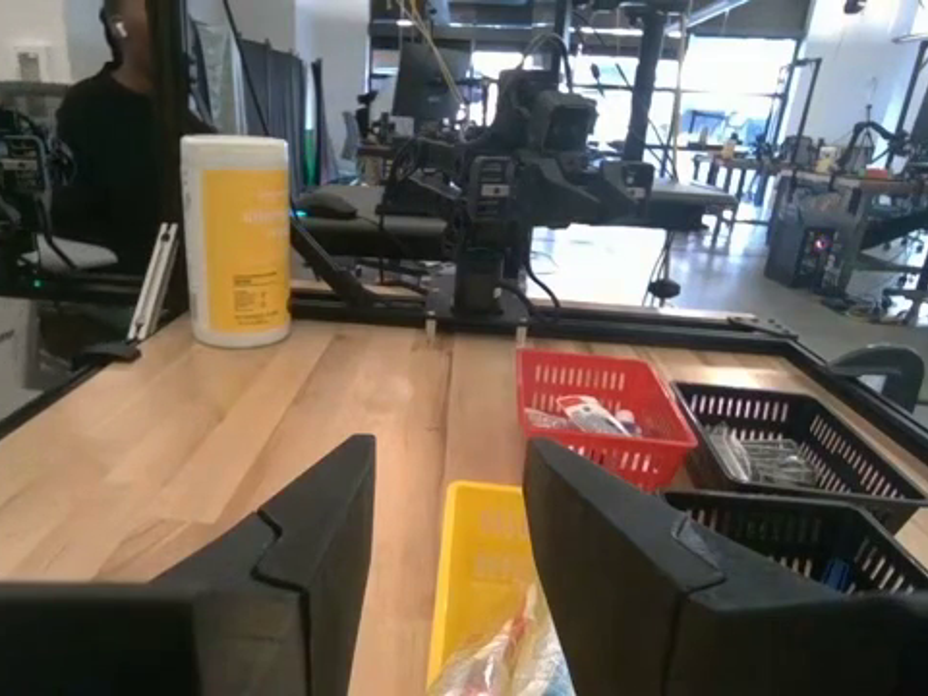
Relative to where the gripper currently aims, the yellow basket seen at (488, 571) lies 1.4 in right and 6.9 in down.
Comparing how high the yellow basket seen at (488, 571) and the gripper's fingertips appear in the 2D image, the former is lower.
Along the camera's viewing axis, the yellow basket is 13.4 in out.
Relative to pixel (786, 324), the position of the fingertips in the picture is lower.
